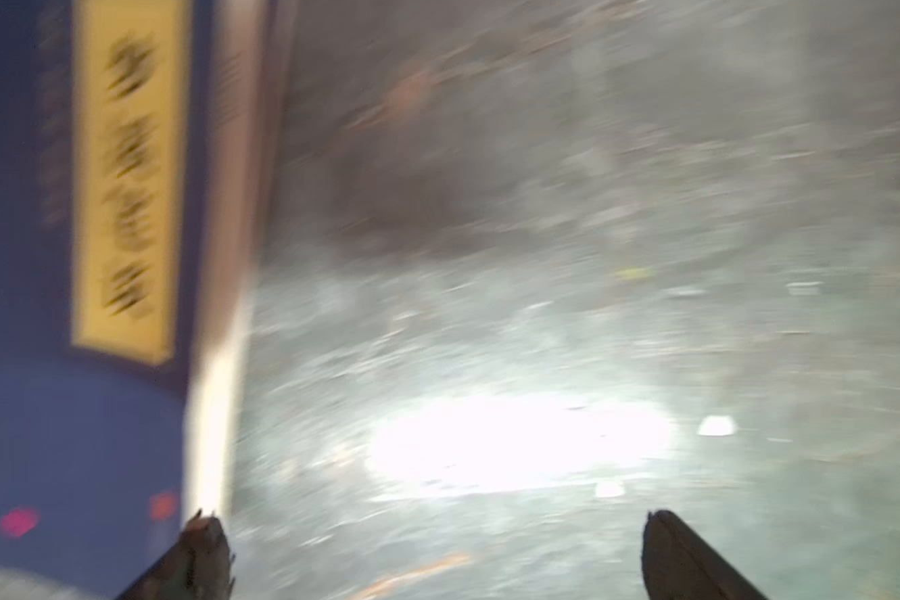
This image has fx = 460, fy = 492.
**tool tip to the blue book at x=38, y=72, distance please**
Around 15.1 centimetres

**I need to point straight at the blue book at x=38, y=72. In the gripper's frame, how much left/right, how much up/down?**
Left by 10.7 centimetres, then up by 7.9 centimetres

